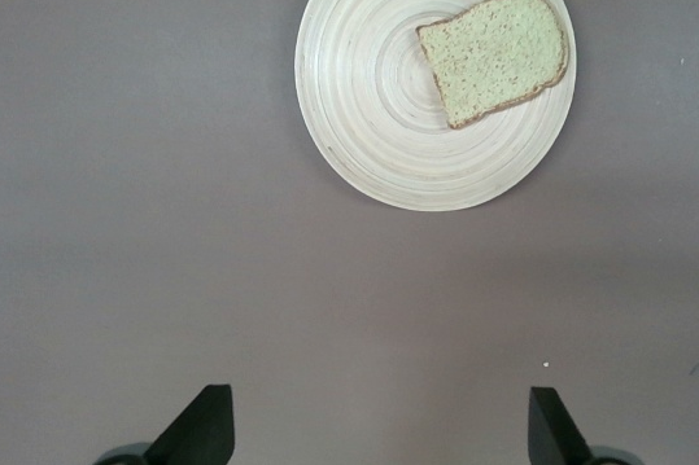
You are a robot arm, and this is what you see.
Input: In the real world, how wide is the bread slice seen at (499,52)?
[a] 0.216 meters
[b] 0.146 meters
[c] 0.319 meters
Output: [b]
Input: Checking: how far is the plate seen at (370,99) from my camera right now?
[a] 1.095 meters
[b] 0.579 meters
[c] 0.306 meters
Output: [b]
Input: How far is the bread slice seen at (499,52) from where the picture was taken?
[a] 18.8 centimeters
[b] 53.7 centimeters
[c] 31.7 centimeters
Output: [b]
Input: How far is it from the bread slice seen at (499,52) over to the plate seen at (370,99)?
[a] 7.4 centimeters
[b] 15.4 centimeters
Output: [b]
